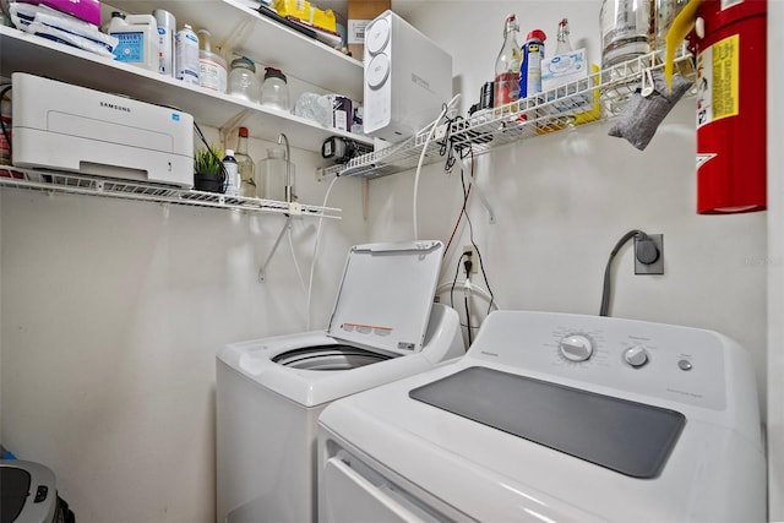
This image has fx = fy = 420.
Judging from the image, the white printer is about 1.3 feet long.
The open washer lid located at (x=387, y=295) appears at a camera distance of 4.1 feet.
